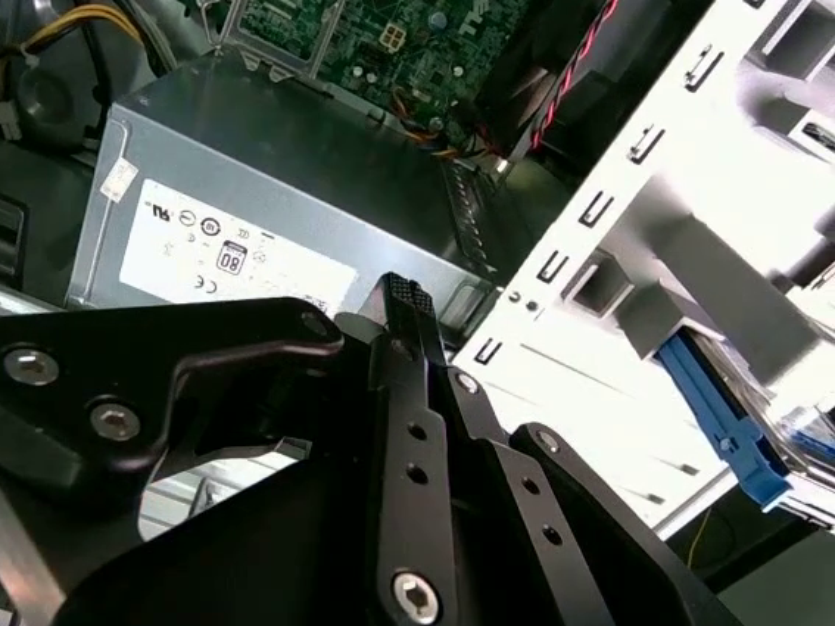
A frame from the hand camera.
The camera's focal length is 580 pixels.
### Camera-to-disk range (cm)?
about 29.5 centimetres

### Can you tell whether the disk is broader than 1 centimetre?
yes

